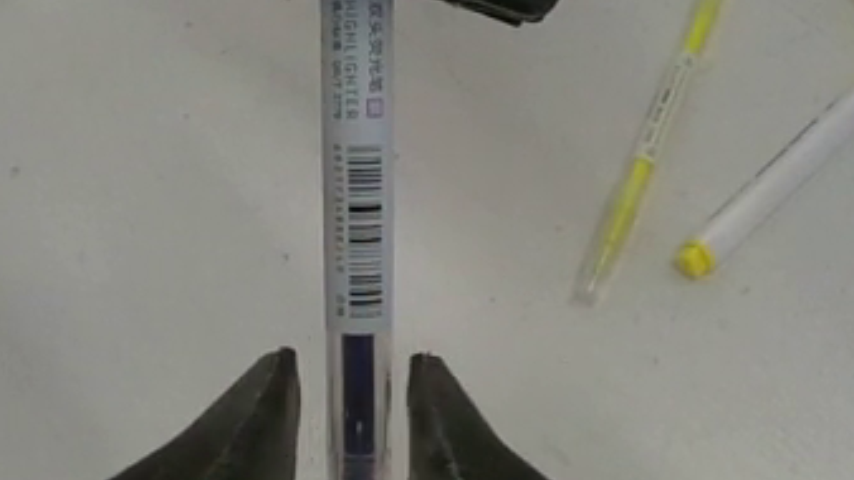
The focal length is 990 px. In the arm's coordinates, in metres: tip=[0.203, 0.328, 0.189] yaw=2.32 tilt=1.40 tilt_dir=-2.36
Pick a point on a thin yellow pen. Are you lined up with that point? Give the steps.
Thin yellow pen: at (625, 205)
Spot straight below the gripper: (350, 380)
Error right in the picture ≈ 0.058 m
Error up in the picture ≈ 0.125 m
Picture right, in the arm's axes = (cos(yaw), sin(yaw)) = (cos(2.32), sin(2.32)) = (-0.681, 0.732)
Picture up, in the arm's axes = (-sin(yaw), cos(yaw)) = (-0.732, -0.681)
Move = error right × picture right + error up × picture up = 0.058 × (-0.681, 0.732) + 0.125 × (-0.732, -0.681) = (-0.131, -0.043) m
Target = tip + move = (0.203, 0.328) + (-0.131, -0.043) = (0.072, 0.285) m
Distance to move = √((-0.131)² + (-0.043)²) = 0.138 m
Lined up (within 0.02 m)? 0.138 ≥ 0.02, so no
